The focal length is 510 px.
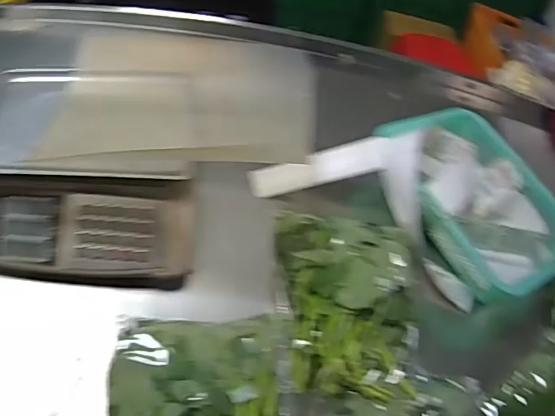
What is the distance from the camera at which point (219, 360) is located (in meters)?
0.552

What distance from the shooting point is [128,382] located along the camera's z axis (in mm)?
519

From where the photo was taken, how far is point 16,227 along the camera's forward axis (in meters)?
0.641

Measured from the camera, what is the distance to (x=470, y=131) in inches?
35.44

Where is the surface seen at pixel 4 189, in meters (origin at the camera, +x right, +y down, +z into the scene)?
(-0.380, -0.034, 0.641)

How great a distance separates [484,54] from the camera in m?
1.802

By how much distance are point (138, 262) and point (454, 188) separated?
0.523 meters

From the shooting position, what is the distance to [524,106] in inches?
45.66

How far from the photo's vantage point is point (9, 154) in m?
0.640

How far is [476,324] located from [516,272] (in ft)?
0.393

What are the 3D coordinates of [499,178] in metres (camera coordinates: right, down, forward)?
(0.402, -0.060, 0.857)

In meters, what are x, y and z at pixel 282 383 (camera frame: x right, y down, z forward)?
(0.009, 0.201, 0.563)

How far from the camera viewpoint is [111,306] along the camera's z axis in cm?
63.9

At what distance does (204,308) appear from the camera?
0.669 metres
